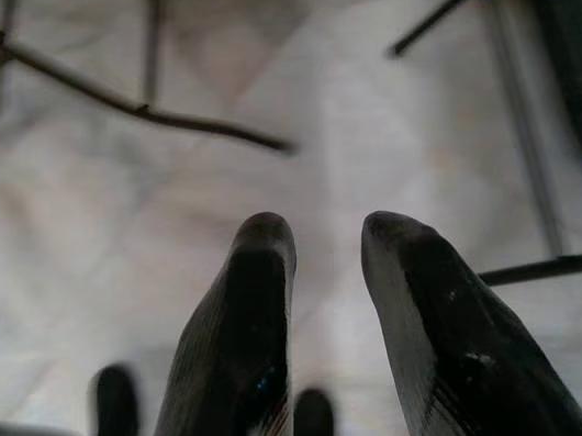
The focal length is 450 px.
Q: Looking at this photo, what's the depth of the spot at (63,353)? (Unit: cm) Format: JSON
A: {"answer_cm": 70.6}
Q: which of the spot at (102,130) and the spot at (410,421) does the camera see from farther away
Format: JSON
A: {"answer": "spot at (102,130)"}
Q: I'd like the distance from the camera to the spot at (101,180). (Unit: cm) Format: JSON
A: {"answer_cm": 79.7}
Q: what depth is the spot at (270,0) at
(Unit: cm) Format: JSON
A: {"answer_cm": 85.5}
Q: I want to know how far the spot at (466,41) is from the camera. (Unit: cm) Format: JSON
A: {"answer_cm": 82.0}
